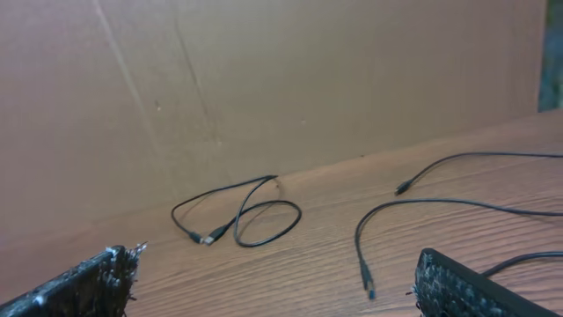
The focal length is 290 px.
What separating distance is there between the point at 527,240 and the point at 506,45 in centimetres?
40.9

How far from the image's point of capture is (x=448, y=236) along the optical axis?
0.348 metres

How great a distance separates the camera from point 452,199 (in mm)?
406

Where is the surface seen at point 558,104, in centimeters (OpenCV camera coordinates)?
(56.0, -10.5, 56.8)

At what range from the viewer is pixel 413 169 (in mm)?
514

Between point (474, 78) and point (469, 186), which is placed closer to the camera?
point (469, 186)

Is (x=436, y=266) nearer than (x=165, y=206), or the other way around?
(x=436, y=266)

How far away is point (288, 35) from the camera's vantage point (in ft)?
1.796

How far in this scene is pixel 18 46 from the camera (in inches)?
22.69

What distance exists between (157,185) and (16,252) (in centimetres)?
38.2

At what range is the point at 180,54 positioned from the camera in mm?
569

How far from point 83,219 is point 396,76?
815mm

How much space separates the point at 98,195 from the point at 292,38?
1.925ft

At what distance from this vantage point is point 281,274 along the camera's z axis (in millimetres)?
372

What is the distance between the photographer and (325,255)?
380 millimetres

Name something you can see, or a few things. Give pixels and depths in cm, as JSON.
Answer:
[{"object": "plug", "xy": [365, 281], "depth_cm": 31.8}]

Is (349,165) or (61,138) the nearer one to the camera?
(349,165)

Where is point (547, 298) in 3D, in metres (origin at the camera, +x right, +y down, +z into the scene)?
(0.239, 0.126, 0.253)
